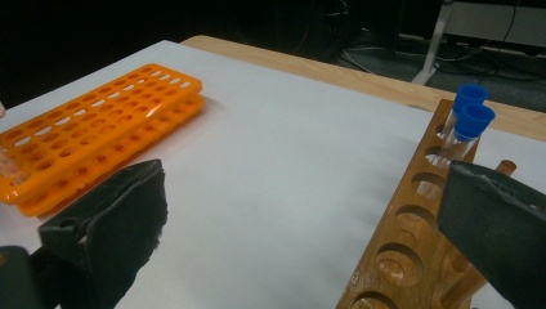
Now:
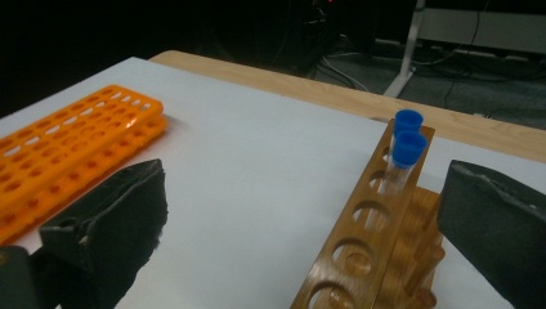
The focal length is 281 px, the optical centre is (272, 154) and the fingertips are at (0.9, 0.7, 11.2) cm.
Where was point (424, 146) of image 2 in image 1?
[490, 118]
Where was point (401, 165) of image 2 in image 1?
[465, 137]
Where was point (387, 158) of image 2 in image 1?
[442, 135]
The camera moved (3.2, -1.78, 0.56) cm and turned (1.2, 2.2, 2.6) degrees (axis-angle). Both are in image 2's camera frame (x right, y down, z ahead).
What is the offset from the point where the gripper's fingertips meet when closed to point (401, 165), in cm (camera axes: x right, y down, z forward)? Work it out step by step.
Same point in image 1: (465, 137)
Lens distortion: small
Corrected for the turn = (465, 137) rotated by (-1.2, -2.2, -2.6) degrees = (448, 135)
Disparity in x = 448 - 401 = 47 px
Pixels from centre = 448 - 272 = 176 px
Depth = (focal length * move right - pixels from centre * move ahead) / disparity = (281 * 3.2 - 176 * 0.56) / 47 = (899.2 - 98.56) / 47 = 800.64 / 47 = 17.0 cm
Right of the camera = (x - centre x) * depth / focal length = (401 - 272) * 17.0 / 281 = 7.8 cm
Down from the camera = (y - centre y) * depth / focal length = (165 - 154) * 17.0 / 281 = 0.7 cm
From the fingertips = (right, down, depth) - fingertips = (7.8, 0.7, 17.0) - (0.9, 0.7, 11.2) = (6.9, 0.0, 5.8) cm
Between the fingers? no
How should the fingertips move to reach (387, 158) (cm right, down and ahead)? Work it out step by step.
Same point in image 1: (442, 135)
Lens distortion: small
Corrected for the turn = (442, 135) rotated by (-1.2, -2.2, -2.6) degrees = (426, 134)
Disparity in x = 426 - 387 = 39 px
Pixels from centre = 426 - 272 = 154 px
Depth = (focal length * move right - pixels from centre * move ahead) / disparity = (281 * 3.2 - 154 * 0.56) / 39 = (899.2 - 86.24) / 39 = 812.96 / 39 = 20.8 cm
Right of the camera = (x - centre x) * depth / focal length = (387 - 272) * 20.8 / 281 = 8.5 cm
Down from the camera = (y - centre y) * depth / focal length = (158 - 154) * 20.8 / 281 = 0.3 cm
From the fingertips = (right, down, depth) - fingertips = (8.5, 0.3, 20.8) - (0.9, 0.7, 11.2) = (7.6, -0.4, 9.6) cm
Between the fingers? no
